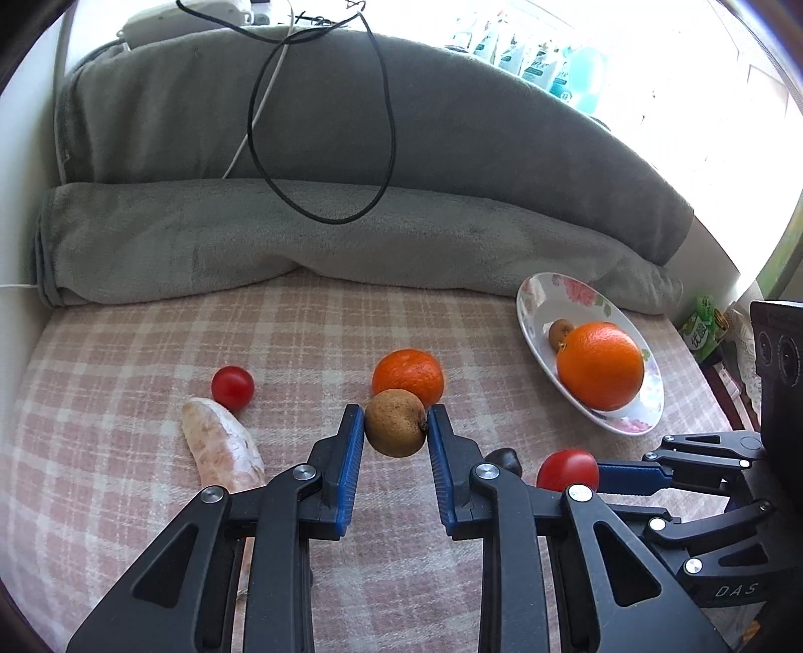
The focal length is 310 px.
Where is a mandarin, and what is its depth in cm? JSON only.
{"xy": [408, 377], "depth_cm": 16.4}
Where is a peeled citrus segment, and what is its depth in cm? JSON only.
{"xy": [221, 447], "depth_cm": 12.3}
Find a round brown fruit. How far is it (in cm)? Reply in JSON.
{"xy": [395, 423], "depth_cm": 11.4}
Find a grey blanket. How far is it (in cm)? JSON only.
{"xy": [301, 241], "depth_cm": 20.6}
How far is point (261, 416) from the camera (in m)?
0.16
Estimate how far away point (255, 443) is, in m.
0.15
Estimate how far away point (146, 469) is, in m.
0.12
